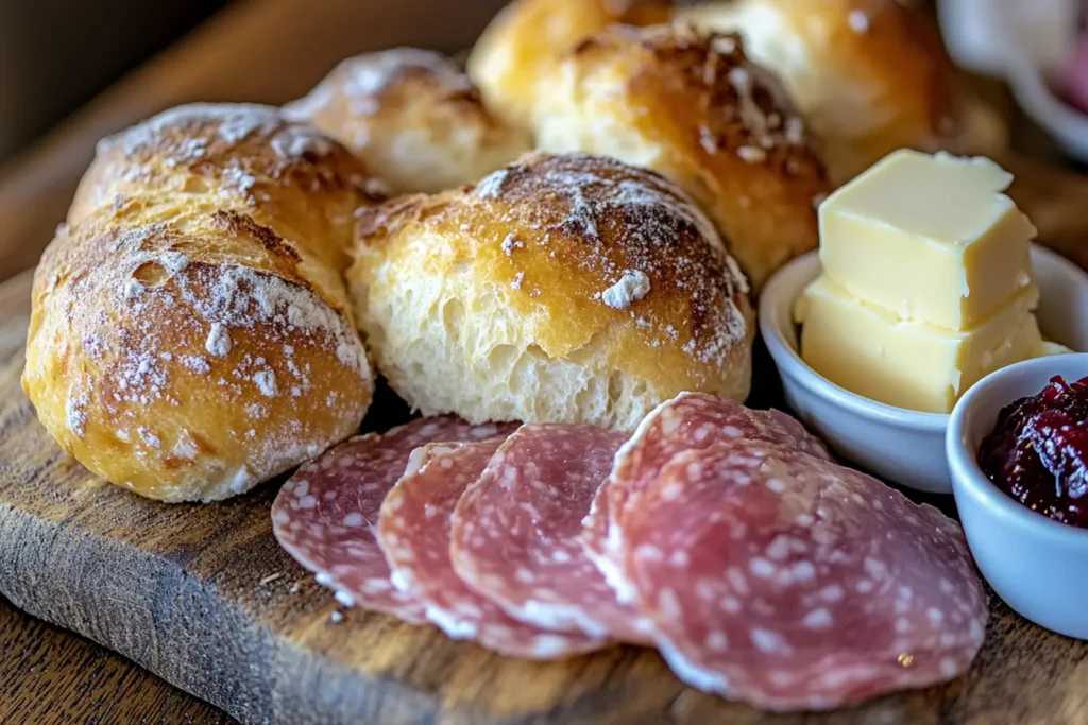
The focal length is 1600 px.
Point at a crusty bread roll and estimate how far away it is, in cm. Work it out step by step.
Position in the image: (550, 295)
Endpoints: (352, 285), (750, 308)
Size in pixels = sqrt((750 - 352)^2 + (308 - 285)^2) = 399 px
Actual size ≈ 8.9 cm
Distance = focal length * actual size / size in pixels = 1600 * 8.9 / 399 = 35.7 cm
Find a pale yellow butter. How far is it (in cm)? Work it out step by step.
Position in the image: (911, 347)
Endpoints: (802, 343), (1063, 351)
Size in pixels = sqrt((1063 - 802)^2 + (351 - 343)^2) = 261 px
Actual size ≈ 5.9 cm
Distance = focal length * actual size / size in pixels = 1600 * 5.9 / 261 = 36.2 cm
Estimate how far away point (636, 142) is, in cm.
40.0
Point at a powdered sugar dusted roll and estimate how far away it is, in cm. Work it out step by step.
Position in the image: (202, 305)
Endpoints: (147, 494), (261, 108)
Size in pixels = sqrt((261 - 147)^2 + (494 - 108)^2) = 402 px
Actual size ≈ 8.7 cm
Distance = focal length * actual size / size in pixels = 1600 * 8.7 / 402 = 34.6 cm
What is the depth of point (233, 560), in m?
0.33
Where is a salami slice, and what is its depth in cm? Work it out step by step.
Position in the image: (799, 581)
Endpoints: (626, 532), (982, 629)
Size in pixels = sqrt((982 - 626)^2 + (629 - 532)^2) = 369 px
Actual size ≈ 7.1 cm
Distance = focal length * actual size / size in pixels = 1600 * 7.1 / 369 = 30.8 cm
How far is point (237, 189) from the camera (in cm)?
37.3
